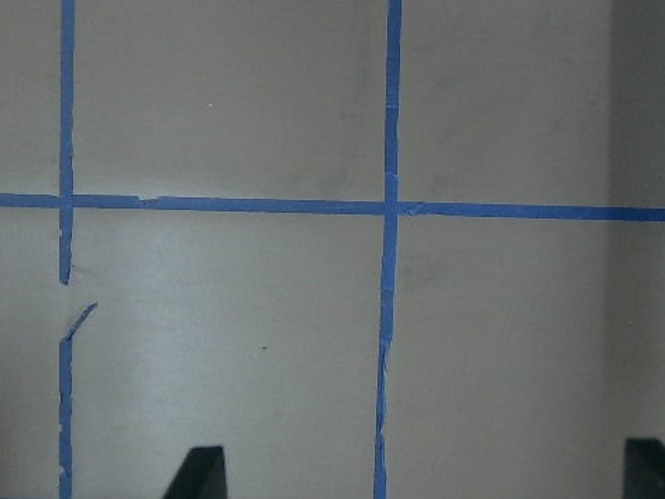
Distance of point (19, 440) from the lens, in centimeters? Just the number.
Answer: 53.2
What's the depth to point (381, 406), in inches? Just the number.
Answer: 20.2
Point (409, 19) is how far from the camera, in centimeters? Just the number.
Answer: 48.1
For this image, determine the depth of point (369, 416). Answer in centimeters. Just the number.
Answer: 51.5
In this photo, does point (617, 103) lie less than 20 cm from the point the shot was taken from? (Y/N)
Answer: N
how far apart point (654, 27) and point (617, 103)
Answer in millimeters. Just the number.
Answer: 63
